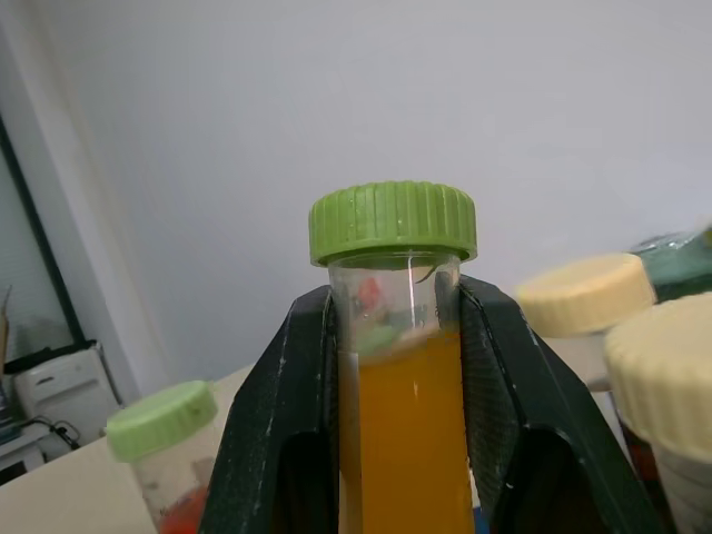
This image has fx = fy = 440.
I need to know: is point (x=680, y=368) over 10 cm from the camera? No
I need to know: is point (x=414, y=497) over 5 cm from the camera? Yes
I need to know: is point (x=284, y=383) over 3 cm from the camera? Yes
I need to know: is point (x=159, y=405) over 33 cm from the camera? No
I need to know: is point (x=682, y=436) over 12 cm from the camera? No
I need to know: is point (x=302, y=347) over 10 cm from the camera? No
